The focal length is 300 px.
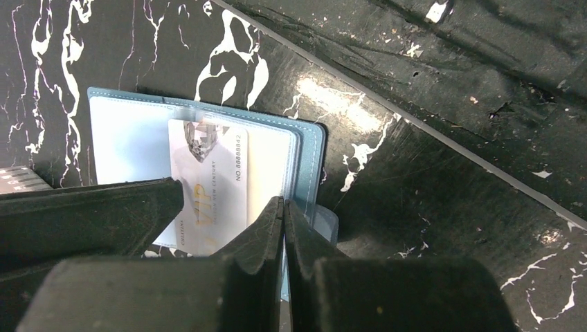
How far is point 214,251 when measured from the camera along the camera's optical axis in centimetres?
18.2

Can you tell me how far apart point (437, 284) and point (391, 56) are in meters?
0.122

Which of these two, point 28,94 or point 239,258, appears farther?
point 28,94

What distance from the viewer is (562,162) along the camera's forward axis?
4.65 inches

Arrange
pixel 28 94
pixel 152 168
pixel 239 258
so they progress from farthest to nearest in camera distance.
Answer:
pixel 28 94 > pixel 152 168 > pixel 239 258

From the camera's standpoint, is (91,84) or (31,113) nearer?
(91,84)

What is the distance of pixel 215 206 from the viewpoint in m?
0.170

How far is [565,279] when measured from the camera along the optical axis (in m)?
0.114

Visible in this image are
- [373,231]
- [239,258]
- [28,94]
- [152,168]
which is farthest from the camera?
[28,94]

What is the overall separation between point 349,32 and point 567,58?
80mm

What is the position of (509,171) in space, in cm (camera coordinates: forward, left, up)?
(12.7, -9.5, -0.1)

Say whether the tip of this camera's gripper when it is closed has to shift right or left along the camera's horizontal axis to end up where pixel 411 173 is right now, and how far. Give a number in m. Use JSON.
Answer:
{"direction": "right", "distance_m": 0.056}

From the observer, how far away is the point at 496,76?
117 mm

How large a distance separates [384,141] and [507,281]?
77mm

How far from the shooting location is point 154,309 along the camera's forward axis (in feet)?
0.098

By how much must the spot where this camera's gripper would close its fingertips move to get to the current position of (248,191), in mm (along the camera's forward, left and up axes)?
(9, 19, 6)

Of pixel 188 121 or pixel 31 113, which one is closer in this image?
pixel 188 121

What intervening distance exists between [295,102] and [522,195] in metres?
0.102

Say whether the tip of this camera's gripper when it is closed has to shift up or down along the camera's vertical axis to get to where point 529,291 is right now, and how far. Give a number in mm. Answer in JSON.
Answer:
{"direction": "down", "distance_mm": 32}

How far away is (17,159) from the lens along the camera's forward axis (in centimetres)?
30.1

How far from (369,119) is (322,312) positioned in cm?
11.2

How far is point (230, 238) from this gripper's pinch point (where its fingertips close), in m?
0.045

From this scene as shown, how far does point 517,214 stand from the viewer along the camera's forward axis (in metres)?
0.115

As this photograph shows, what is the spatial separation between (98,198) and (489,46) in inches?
6.34

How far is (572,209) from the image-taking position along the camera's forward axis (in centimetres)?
12.1

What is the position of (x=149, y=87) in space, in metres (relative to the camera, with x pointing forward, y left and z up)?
(0.189, 0.088, 0.052)

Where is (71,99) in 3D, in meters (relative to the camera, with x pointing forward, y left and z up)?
(0.231, 0.169, 0.055)
